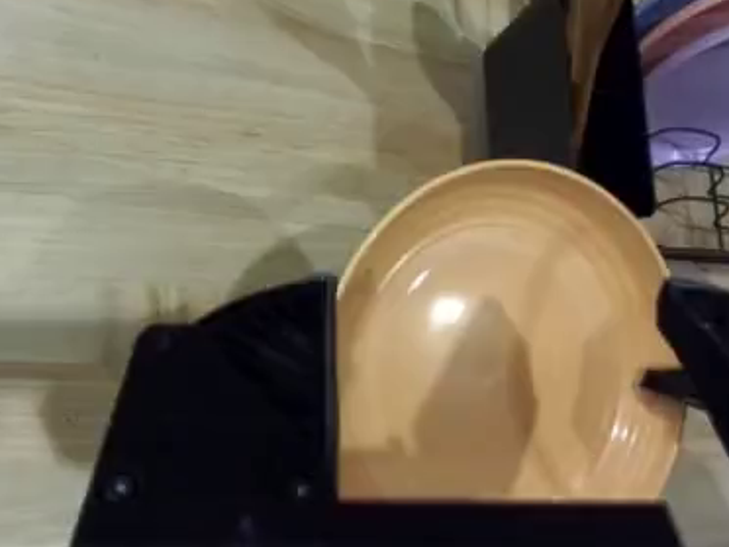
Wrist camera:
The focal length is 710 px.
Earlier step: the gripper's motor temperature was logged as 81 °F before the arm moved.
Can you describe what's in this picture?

A black gripper is at a shiny, light orange round dish above a pale wooden surface, with a dark upright object, some thin dark wire and a few colourful curved items near the top right.

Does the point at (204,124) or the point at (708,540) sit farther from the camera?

the point at (708,540)

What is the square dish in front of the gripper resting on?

The dish is round, not square.

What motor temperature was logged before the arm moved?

The logged motor temperature was 81 °F.

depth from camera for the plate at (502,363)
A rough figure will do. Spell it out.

ten inches

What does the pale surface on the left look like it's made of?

It looks like wood.

